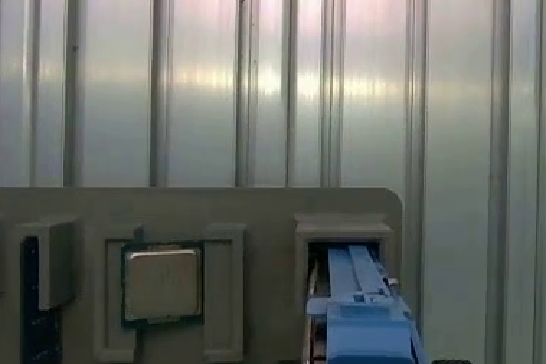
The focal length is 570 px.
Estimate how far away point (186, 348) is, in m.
0.258
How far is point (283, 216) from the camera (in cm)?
26.0
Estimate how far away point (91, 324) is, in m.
0.258
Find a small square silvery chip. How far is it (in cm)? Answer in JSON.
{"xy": [162, 278], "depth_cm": 25.0}
